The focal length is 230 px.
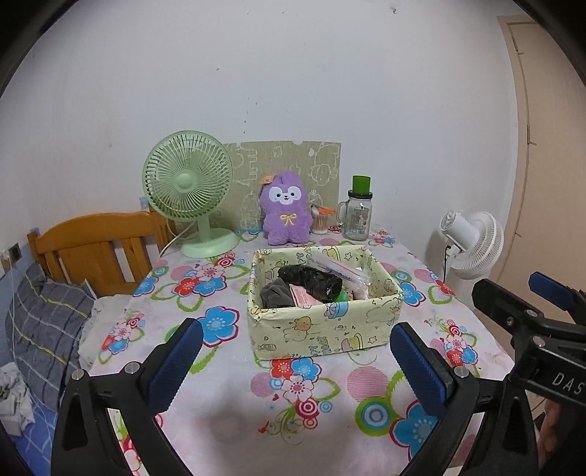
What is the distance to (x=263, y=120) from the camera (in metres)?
0.586

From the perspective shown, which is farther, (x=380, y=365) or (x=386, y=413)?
(x=380, y=365)

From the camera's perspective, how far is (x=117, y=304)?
0.496 meters

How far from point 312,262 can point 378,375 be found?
0.213 meters

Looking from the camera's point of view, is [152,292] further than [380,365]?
Yes

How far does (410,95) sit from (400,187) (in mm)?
365

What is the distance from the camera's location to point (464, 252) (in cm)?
68.7

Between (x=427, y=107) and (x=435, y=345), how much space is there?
0.813 m

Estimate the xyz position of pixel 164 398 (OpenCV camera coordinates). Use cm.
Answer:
(-5.0, 5.5, 6.3)

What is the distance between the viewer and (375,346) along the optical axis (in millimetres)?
306

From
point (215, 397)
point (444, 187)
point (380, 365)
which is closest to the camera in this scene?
point (215, 397)

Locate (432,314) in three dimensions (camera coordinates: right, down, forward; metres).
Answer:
(0.256, 0.110, 0.356)

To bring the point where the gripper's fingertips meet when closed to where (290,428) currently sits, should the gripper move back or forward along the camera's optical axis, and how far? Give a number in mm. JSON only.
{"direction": "forward", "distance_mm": 69}

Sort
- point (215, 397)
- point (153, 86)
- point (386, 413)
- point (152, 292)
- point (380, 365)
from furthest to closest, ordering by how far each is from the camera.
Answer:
point (153, 86) > point (152, 292) > point (380, 365) > point (215, 397) > point (386, 413)

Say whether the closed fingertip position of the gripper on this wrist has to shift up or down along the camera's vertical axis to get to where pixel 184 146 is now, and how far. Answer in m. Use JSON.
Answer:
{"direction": "up", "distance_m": 0.270}

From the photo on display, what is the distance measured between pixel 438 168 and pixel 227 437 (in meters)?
1.007

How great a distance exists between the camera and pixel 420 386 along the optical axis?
6.9 centimetres

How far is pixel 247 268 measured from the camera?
51.6 centimetres

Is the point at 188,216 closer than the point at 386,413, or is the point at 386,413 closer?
the point at 386,413

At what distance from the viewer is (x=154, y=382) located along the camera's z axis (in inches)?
2.37

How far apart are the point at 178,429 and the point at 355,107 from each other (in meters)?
0.867

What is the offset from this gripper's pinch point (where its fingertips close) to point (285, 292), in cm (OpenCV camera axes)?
(-1.3, 1.7, 18.6)

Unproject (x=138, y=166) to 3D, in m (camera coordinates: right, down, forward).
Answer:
(-0.519, -0.296, 0.572)

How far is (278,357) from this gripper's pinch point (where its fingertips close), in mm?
184

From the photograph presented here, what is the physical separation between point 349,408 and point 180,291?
15.23 inches

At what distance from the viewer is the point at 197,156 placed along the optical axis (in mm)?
417

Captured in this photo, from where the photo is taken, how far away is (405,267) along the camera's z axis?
512mm
